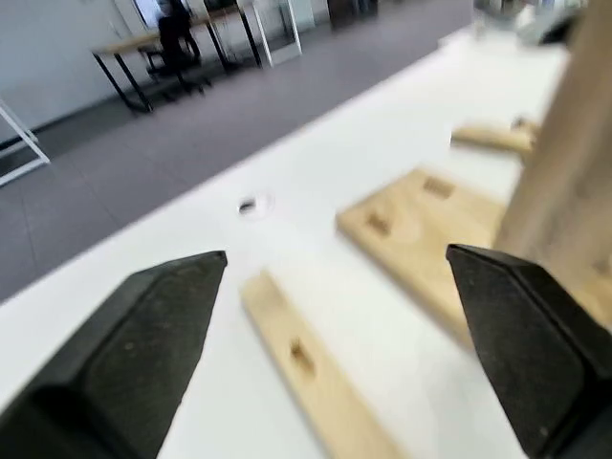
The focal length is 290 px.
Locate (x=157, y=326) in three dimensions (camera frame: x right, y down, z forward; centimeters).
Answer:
(-3.5, 1.8, 6.3)

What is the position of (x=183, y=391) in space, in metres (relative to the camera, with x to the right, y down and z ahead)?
(-0.033, 0.037, 0.072)

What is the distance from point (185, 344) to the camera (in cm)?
7.4

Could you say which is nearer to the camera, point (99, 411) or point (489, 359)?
point (99, 411)

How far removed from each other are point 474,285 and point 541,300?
0.91 inches

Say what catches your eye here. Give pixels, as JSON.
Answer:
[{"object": "loose slotted plank", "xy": [316, 373]}, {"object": "seat board", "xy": [422, 229]}]

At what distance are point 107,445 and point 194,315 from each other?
0.03 meters

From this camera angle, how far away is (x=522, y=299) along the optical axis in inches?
2.46

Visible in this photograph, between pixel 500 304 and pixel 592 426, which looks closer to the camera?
pixel 592 426

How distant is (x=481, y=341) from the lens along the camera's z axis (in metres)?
0.08

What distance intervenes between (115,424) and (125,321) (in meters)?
0.02

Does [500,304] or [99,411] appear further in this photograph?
[500,304]

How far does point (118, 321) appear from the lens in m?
0.05

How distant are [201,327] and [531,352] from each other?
8.1 centimetres

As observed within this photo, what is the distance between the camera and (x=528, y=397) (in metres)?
0.06

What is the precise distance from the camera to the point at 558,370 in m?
0.05

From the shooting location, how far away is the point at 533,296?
60 mm

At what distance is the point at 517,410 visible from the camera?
0.07 meters
